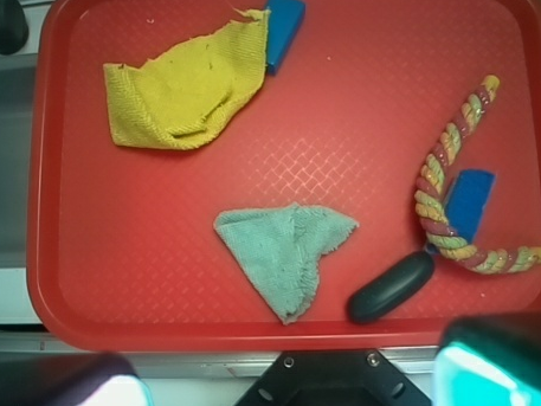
> The length of the yellow cloth at 179,97 is what?
125 mm.
> Distance of the blue block at 283,30 from the lens?
291 mm.
> Estimate how far from the lens the yellow cloth at 179,97 is.
288 mm.
